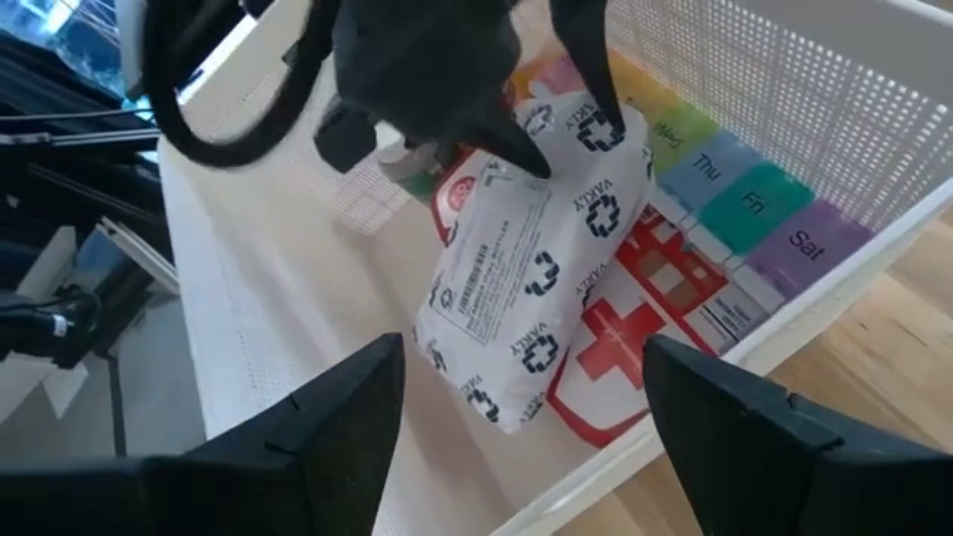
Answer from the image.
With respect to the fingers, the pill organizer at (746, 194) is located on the right.
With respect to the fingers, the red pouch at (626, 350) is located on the right.
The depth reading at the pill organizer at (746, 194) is 25 cm.
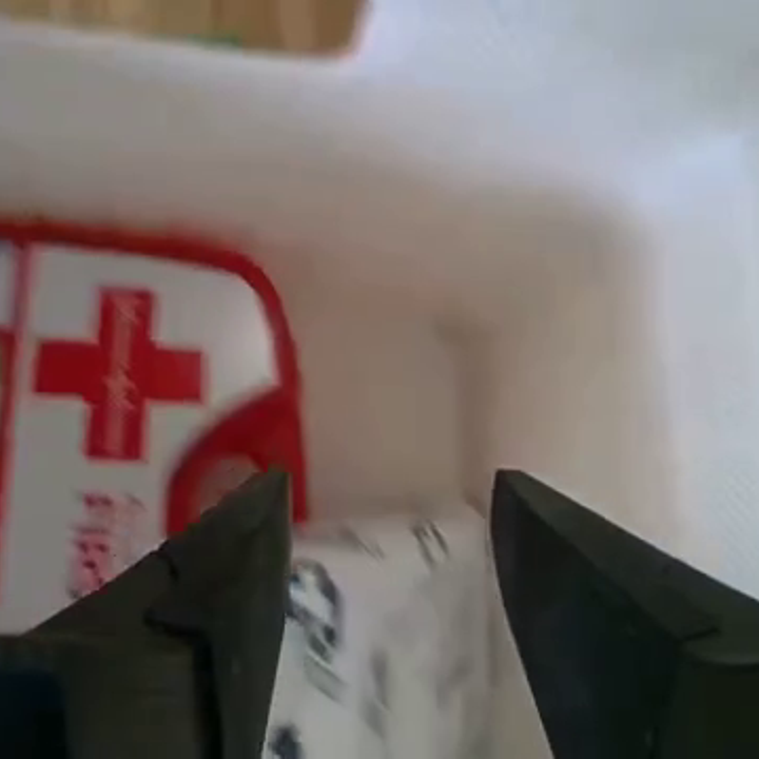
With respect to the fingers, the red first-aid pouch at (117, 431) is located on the left.
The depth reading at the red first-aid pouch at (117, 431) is 21 cm.
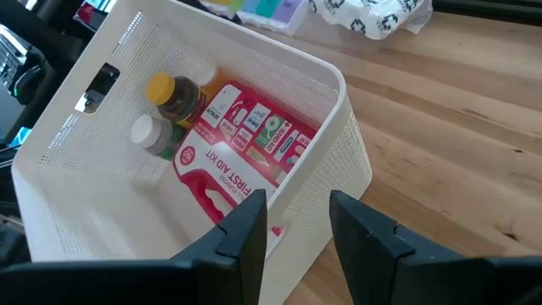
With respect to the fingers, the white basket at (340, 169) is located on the right.
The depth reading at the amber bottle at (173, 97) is 41 cm.
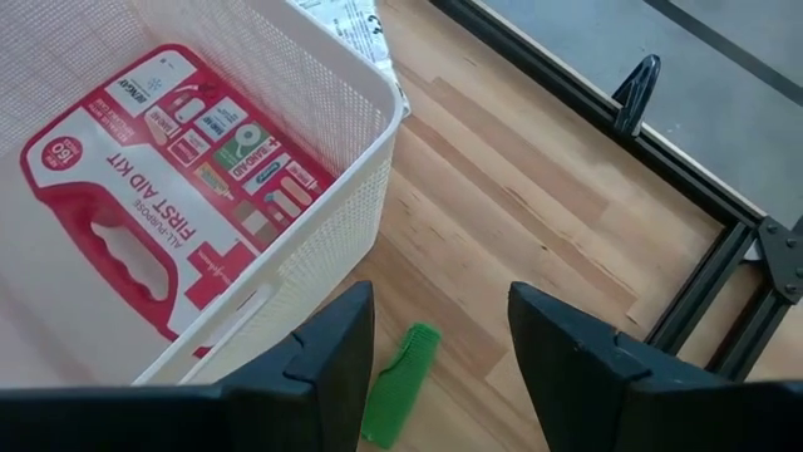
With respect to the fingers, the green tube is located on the left.
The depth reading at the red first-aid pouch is 29 cm.
